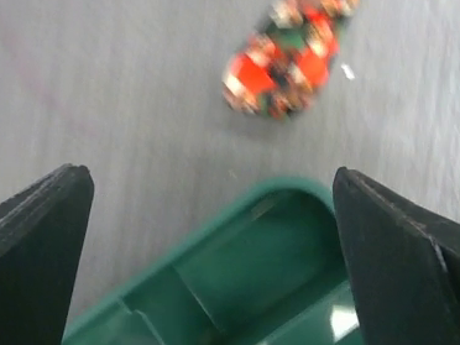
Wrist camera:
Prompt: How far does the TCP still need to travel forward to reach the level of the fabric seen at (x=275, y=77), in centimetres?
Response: 10.2 centimetres

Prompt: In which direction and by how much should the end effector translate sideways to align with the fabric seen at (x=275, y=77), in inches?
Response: 1.3 inches right

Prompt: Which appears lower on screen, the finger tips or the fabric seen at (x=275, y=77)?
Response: the finger tips

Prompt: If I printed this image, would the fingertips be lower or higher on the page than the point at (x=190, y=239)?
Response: higher

